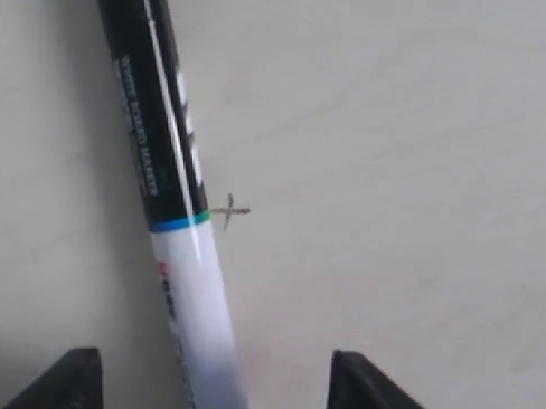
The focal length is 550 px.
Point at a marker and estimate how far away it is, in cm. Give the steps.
Location: (181, 239)
Edges: (153, 249), (214, 235)
Apparent size = sqrt((214 - 153)^2 + (249 - 235)^2) = 63 px
True size: about 1.5 cm
Distance = focal length * true size / apparent size = 550 * 1.5 / 63 = 13.1 cm
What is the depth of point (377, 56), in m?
0.128
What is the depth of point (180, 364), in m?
0.136
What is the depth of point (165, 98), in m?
0.119
